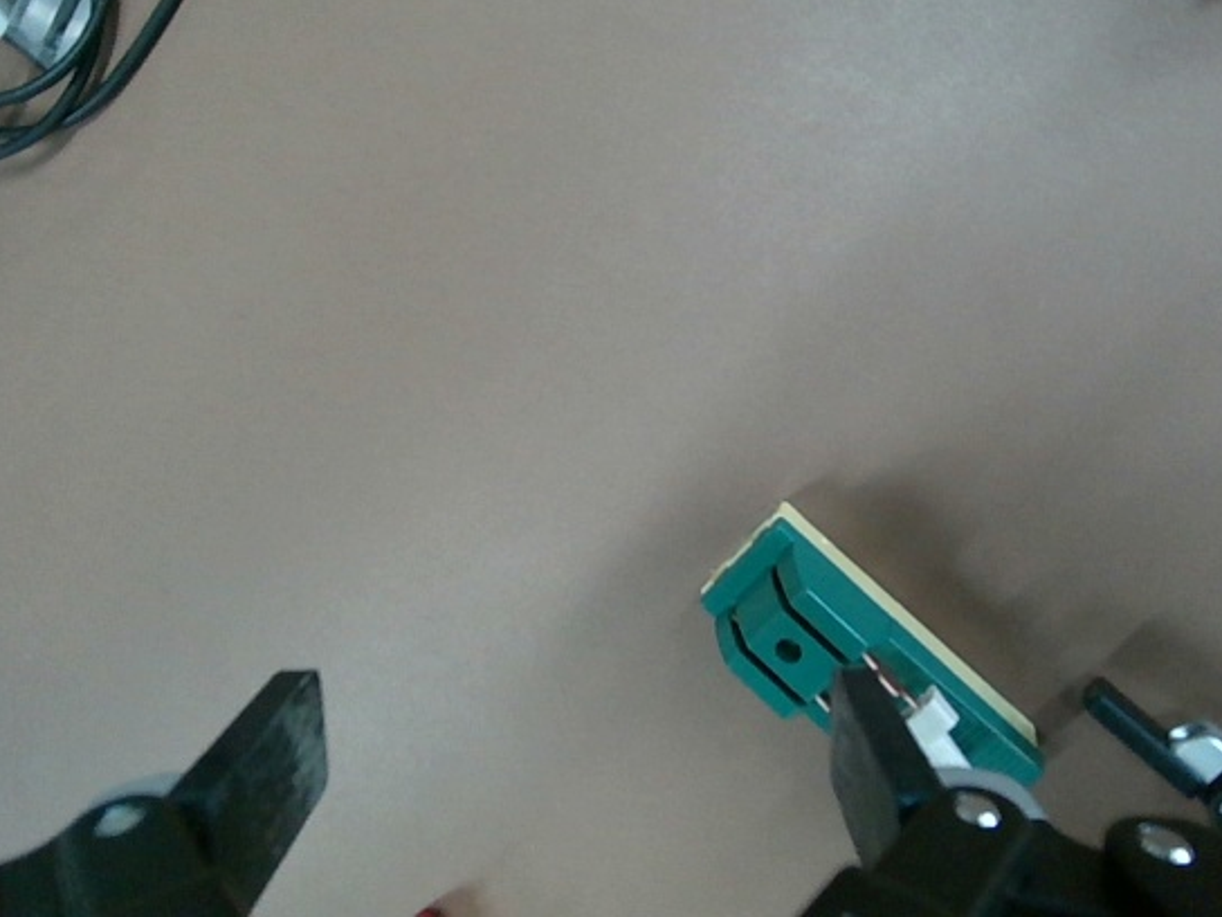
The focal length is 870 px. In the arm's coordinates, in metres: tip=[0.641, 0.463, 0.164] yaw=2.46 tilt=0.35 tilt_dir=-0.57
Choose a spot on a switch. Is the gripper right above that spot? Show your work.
Switch: pixel (809, 625)
Spot straight below the gripper: (757, 475)
Gap right in the picture ≈ 0.026 m
Gap up in the picture ≈ -0.037 m
Picture right, in the arm's axes = (cos(yaw), sin(yaw)) = (cos(2.46), sin(2.46)) = (-0.777, 0.630)
Picture up, in the arm's axes = (-sin(yaw), cos(yaw)) = (-0.630, -0.777)
Move = gap right · picture right + gap up · picture up = 0.026 · (-0.777, 0.630) + (-0.037) · (-0.630, -0.777) = (0.003, 0.045) m
Target = tip + move = (0.641, 0.463) + (0.003, 0.045) = (0.644, 0.508) m
Length of the move = √(0.003² + 0.045²) = 0.045 m
Lined up (within 0.02 m)? 0.045 ≥ 0.02, so no
